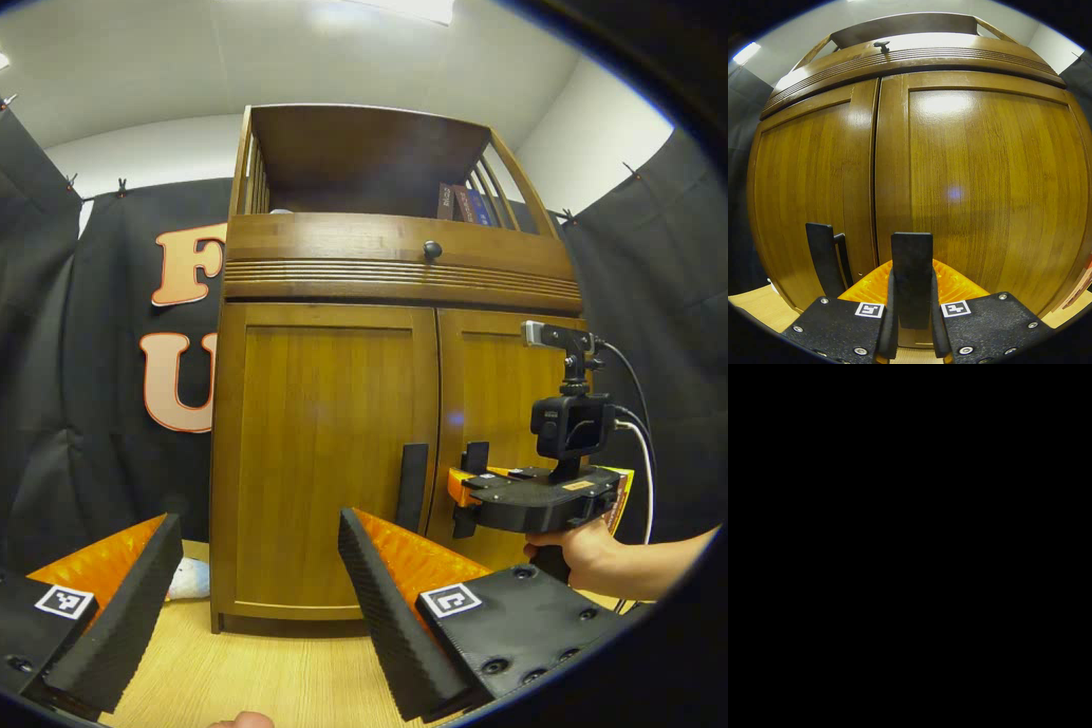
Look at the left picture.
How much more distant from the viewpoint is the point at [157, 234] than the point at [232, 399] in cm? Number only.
53.4
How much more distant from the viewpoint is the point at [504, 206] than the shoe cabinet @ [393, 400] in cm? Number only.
23.7
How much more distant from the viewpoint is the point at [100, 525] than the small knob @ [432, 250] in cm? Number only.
25.0
